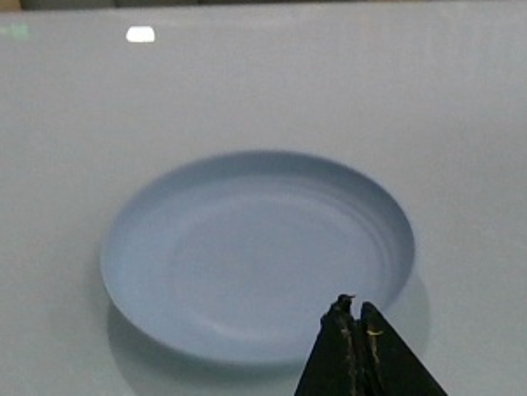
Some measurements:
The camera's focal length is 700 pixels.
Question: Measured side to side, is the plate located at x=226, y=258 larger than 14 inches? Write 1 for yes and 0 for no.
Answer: 0

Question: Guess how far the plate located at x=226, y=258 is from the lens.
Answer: Roughly 18.2 inches from the viewpoint.

